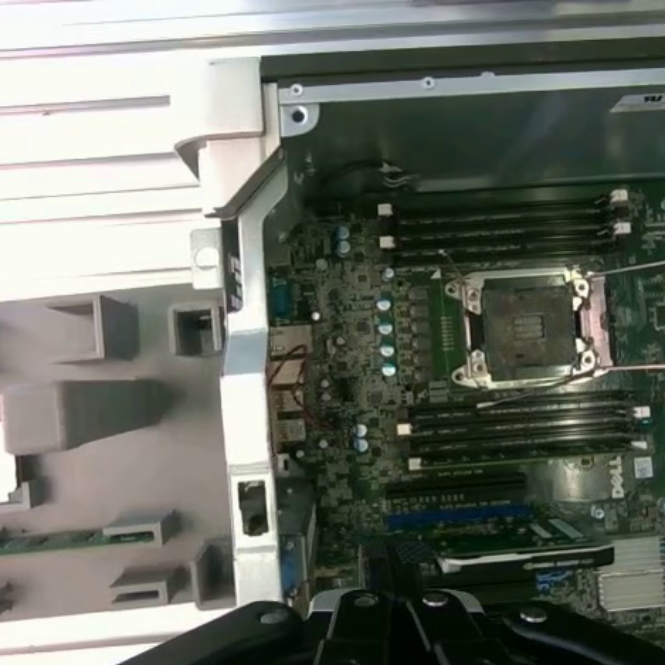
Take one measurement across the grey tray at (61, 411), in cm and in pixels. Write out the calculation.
True size ≈ 20.3 cm
Opposite edges: (59, 298), (81, 612)
Size in pixels = √((81 − 59)² + (612 − 298)²) = 315 px
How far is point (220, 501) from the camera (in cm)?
36.4
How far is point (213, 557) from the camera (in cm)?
34.9
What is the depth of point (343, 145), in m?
0.272
